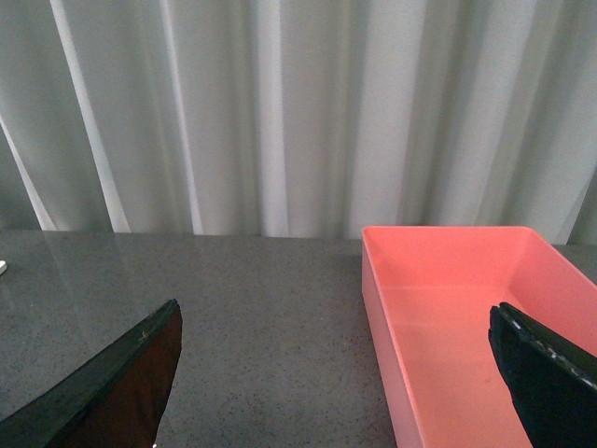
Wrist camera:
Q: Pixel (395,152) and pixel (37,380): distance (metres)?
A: 0.579
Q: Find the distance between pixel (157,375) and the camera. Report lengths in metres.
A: 0.086
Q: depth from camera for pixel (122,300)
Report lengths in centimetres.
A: 55.2
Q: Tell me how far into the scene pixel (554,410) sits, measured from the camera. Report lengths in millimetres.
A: 77
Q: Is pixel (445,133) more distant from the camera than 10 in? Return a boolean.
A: true
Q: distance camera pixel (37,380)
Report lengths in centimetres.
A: 42.8
